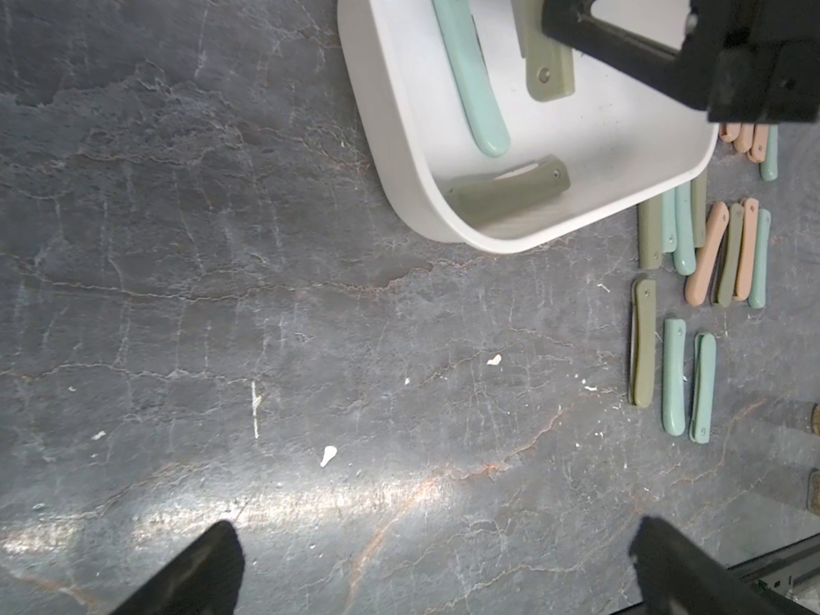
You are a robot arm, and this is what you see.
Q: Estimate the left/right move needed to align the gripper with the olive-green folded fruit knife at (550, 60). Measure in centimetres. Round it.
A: right 5
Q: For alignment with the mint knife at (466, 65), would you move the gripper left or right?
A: right
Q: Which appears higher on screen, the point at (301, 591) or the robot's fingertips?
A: the robot's fingertips
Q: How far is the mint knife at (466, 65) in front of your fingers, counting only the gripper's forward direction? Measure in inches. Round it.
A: 9
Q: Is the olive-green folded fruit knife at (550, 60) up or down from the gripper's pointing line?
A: up
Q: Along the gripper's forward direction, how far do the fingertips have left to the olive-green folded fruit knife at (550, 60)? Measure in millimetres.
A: 154
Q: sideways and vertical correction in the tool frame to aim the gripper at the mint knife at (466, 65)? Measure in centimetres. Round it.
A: right 2 / up 9
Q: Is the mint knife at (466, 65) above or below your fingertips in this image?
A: above
